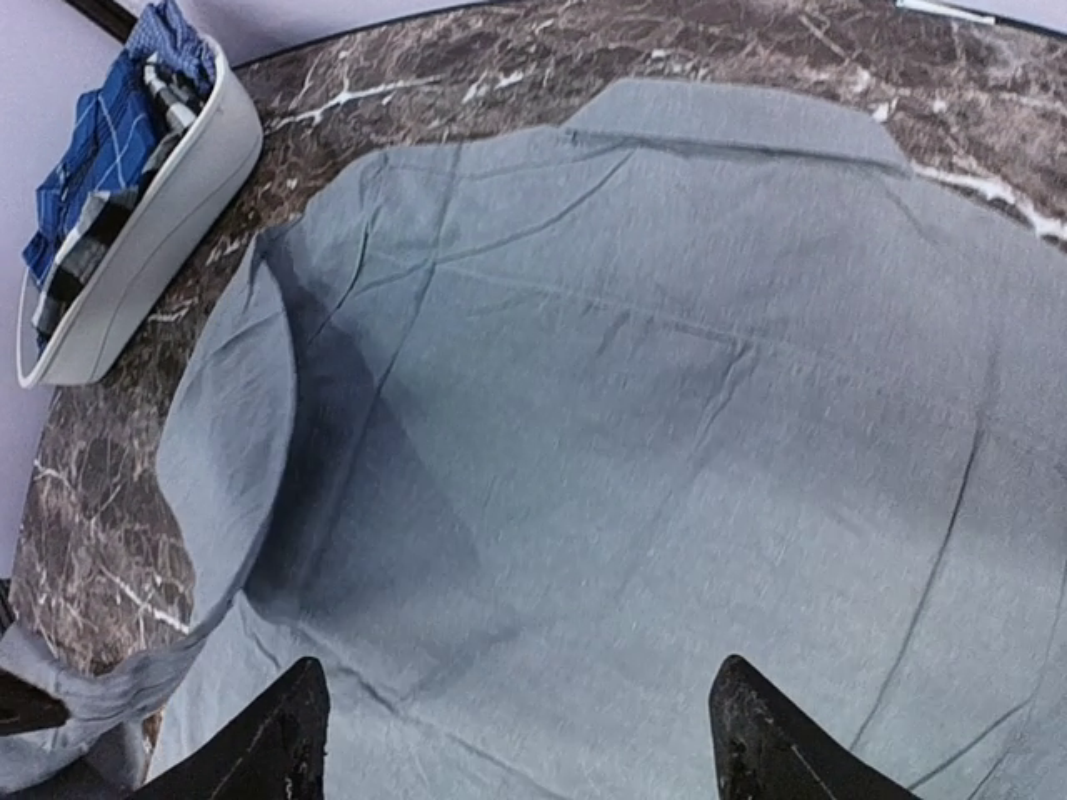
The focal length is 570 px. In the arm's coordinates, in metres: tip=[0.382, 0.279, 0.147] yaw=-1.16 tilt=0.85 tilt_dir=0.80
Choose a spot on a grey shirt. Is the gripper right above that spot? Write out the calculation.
Grey shirt: pixel (667, 417)
Spot straight below the gripper: (652, 629)
Error right in the image ≈ 0.010 m
Error up in the image ≈ 0.086 m
Image right, in the arm's axes = (cos(yaw), sin(yaw)) = (cos(-1.16), sin(-1.16)) = (0.399, -0.917)
Image up, in the arm's axes = (-sin(yaw), cos(yaw)) = (0.917, 0.399)
Move = error right * image right + error up * image up = 0.010 * (0.399, -0.917) + 0.086 * (0.917, 0.399) = (0.083, 0.025) m
Target = tip + move = (0.382, 0.279) + (0.083, 0.025) = (0.465, 0.304) m
Distance to move = sqrt(0.083^2 + 0.025^2) = 0.087 m
Lined up (within 0.02 m)? 0.087 >= 0.02, so no
